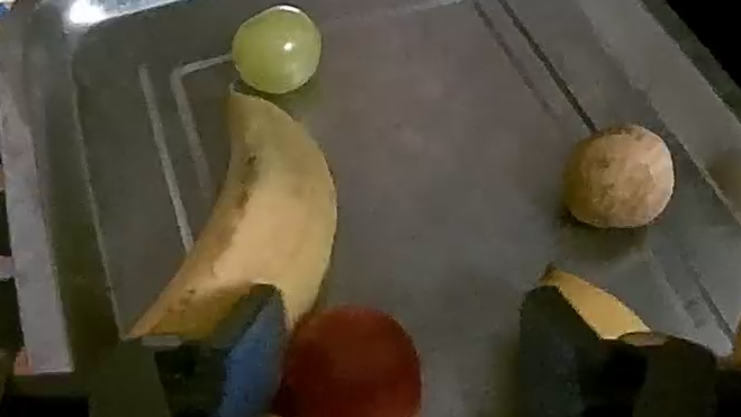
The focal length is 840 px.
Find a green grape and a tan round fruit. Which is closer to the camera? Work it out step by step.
Green grape: pixel (278, 48), depth ≈ 23.5 cm
Tan round fruit: pixel (618, 173), depth ≈ 20.3 cm
Compare the depths: 20.3 < 23.5
Answer: tan round fruit
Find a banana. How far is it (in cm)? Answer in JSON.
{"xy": [259, 210], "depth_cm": 18.2}
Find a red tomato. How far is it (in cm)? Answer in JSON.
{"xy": [353, 381], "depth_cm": 16.3}
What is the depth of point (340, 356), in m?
0.165
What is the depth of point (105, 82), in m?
0.242
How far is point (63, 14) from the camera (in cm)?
25.5
